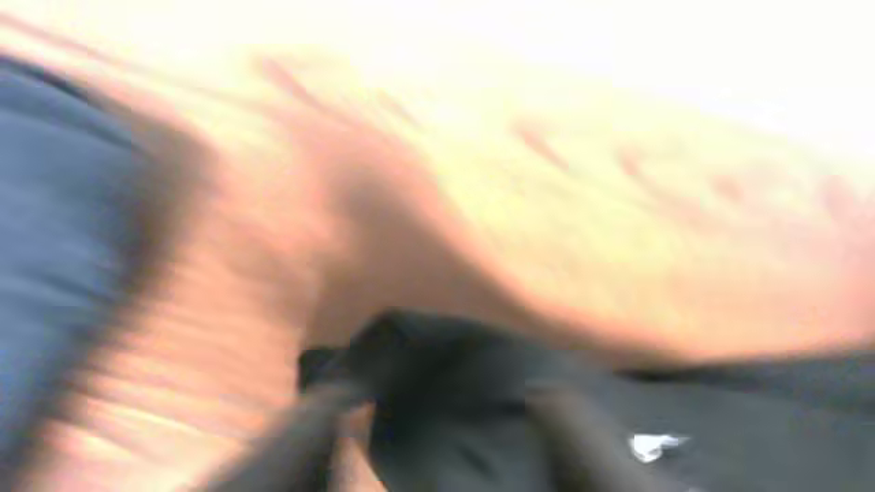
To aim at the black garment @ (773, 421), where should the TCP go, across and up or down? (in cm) 23.6 cm to the right, 17.6 cm down.
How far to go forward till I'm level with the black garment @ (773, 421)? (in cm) ~15.5 cm.
